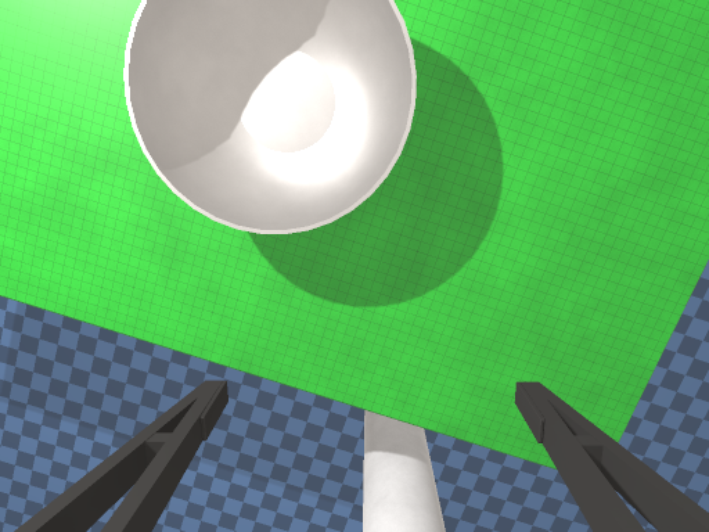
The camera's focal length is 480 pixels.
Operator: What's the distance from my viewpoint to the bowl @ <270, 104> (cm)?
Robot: 38.7 cm
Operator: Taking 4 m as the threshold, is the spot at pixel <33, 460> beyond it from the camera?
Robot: No
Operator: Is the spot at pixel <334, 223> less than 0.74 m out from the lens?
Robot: Yes
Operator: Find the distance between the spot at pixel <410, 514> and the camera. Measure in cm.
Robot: 48.5 cm
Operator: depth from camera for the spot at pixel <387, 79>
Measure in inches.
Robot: 13.9 in
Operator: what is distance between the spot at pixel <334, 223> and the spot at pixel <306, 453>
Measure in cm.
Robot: 127.7 cm
